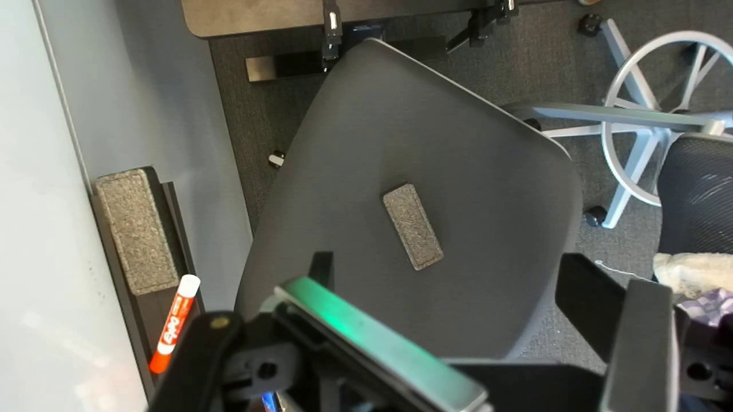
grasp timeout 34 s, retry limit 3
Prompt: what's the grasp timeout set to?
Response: The grasp timeout is set to 34 s.

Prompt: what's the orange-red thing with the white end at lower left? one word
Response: Marker

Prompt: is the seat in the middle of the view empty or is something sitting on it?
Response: It's not empty, there's a small speckled block sitting on it.

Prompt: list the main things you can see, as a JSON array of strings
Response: ["whiteboard", "marker", "speckled block on the ledge", "speckled block on the seat", "dark grey chair seat", "chair with a ring-shaped footrest", "table edge", "carpet", "gripper"]

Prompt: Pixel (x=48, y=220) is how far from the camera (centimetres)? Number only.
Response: 36.1

